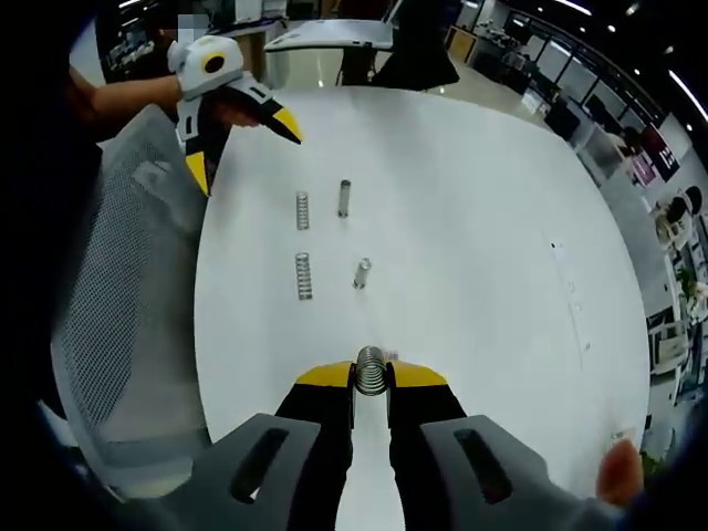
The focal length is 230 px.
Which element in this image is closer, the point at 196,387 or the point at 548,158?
the point at 196,387

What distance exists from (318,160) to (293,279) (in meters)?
0.195

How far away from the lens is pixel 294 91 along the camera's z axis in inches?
17.25

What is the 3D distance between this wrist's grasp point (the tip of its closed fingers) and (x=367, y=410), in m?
0.120

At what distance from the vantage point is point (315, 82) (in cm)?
170.1

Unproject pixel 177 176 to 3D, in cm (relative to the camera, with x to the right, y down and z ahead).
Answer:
(-28.4, -13.5, 26.0)

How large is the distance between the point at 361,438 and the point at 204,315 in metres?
0.219

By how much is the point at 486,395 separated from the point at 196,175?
400mm

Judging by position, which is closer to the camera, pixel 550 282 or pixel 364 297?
pixel 364 297

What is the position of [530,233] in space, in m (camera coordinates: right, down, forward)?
(0.302, -0.054, 0.343)

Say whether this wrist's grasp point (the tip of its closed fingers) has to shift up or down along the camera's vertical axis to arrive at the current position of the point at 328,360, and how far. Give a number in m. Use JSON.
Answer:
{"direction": "down", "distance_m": 0.037}

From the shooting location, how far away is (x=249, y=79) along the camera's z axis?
0.187 metres

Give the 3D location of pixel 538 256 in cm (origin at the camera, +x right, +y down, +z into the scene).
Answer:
(30.4, -1.4, 32.5)

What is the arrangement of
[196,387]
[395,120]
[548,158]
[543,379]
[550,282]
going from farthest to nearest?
[548,158]
[395,120]
[550,282]
[543,379]
[196,387]

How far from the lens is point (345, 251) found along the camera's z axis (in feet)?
0.913

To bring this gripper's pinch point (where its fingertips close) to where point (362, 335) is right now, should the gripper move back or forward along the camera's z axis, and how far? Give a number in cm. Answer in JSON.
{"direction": "forward", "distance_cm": 11.5}

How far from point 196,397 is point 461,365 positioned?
0.320 metres

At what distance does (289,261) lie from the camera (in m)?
0.264

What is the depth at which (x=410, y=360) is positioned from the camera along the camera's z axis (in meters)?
0.235

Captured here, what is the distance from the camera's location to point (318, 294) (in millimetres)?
252

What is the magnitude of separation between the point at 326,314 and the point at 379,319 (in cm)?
5.7

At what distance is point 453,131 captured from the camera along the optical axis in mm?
434

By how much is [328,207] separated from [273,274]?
0.114 metres

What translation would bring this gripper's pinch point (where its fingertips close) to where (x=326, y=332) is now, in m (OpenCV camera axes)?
(-0.041, 0.010, 0.111)

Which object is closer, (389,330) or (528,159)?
(389,330)

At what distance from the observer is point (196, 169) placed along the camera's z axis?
174 millimetres

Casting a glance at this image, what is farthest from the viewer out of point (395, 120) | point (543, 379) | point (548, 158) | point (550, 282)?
point (548, 158)
